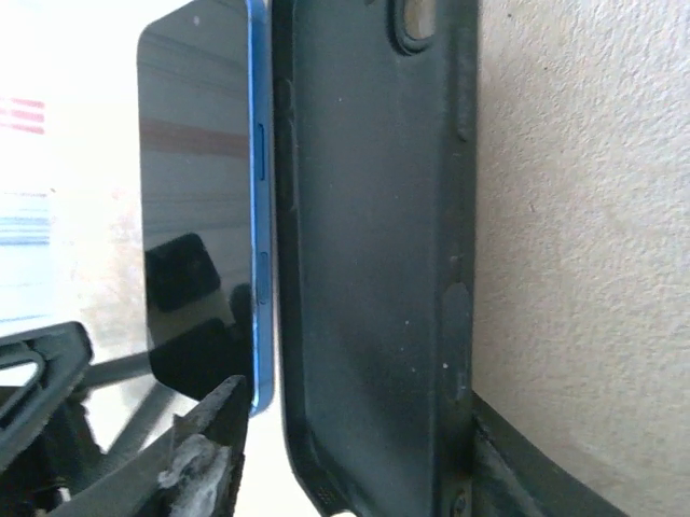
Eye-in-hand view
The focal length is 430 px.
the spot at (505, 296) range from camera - 3.5in
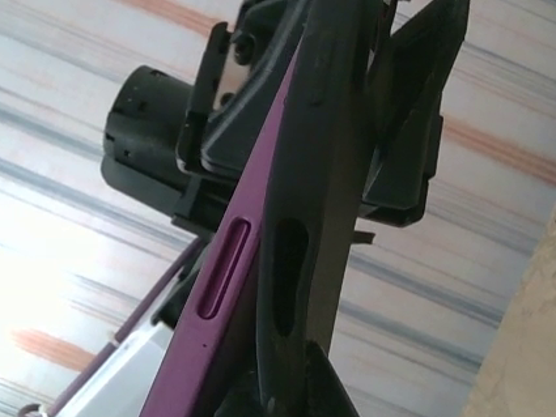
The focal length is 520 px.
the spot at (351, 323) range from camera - 29.9in
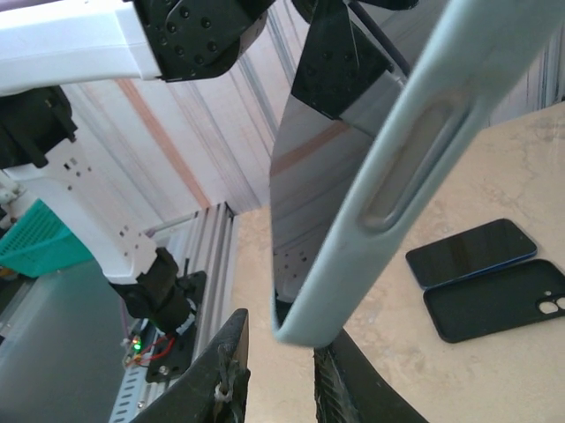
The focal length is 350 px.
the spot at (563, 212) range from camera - 17.9in
